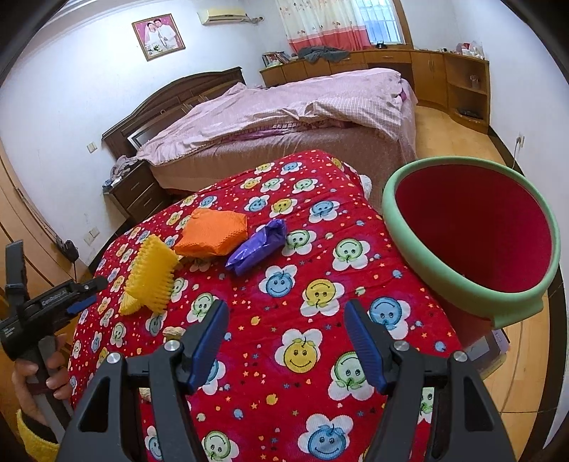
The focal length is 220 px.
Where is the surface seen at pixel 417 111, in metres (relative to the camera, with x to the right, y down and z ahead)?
(1.535, -1.575, 1.827)

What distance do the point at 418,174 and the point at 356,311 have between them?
251 mm

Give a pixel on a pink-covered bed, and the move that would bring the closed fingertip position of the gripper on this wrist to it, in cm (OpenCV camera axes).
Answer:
(285, 117), offset (-0.3, -58.3, 67.9)

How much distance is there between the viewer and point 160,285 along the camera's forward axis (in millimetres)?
228

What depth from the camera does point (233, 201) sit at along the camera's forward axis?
1.124 ft

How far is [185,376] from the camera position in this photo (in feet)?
0.205

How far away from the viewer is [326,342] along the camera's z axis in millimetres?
155

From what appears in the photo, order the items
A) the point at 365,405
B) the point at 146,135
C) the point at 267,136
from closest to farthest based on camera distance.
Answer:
the point at 365,405 < the point at 267,136 < the point at 146,135

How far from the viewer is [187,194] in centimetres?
158.3

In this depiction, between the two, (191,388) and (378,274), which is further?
(378,274)

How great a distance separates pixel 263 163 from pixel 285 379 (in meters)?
0.948

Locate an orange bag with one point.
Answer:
(213, 233)

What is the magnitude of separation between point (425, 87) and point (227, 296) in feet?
10.018

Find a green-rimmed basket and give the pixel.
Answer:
[473, 299]

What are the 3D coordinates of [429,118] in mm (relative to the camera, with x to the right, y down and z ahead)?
(1546, -1387, 1658)

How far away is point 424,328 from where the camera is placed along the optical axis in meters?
0.133

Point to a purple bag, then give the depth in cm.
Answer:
(258, 245), 22.1 cm

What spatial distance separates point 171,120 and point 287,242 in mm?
2376

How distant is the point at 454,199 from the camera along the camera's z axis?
0.263 metres

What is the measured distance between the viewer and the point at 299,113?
75.4cm

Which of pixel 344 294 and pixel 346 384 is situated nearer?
pixel 346 384
